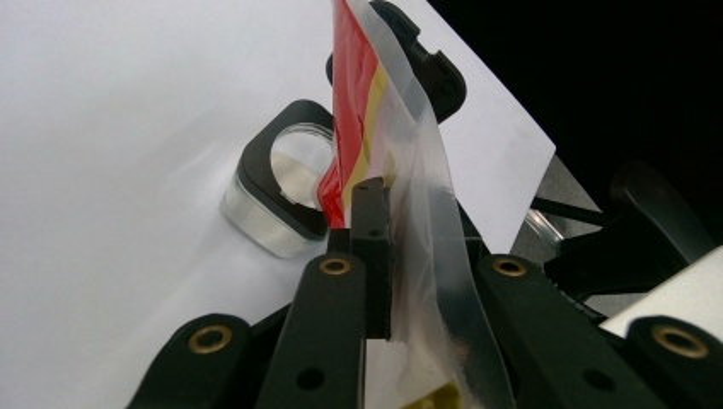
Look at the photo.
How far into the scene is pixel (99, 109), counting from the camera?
9.9in
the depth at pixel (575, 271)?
20.6in
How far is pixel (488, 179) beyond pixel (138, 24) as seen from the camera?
5.3in
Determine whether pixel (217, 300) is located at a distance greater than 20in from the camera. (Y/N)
N
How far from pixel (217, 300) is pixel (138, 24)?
8.6in
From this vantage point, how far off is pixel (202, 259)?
10.0in
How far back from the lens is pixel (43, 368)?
7.9in
